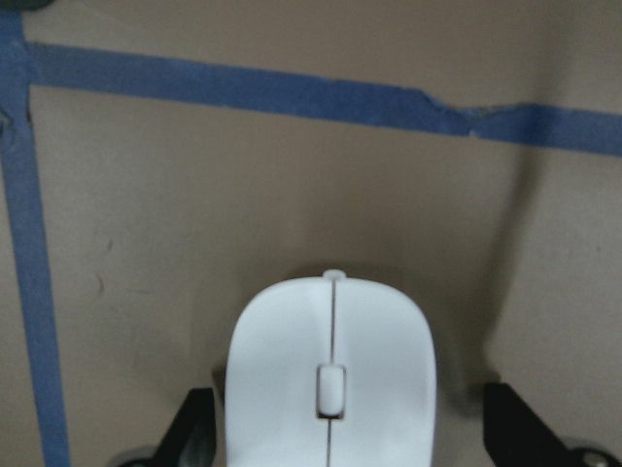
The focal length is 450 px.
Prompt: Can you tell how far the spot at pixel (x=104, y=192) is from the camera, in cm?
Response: ~12.3 cm

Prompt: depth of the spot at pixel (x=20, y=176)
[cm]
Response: ~12.2 cm

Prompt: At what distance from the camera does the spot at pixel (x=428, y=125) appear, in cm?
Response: ~11.3 cm

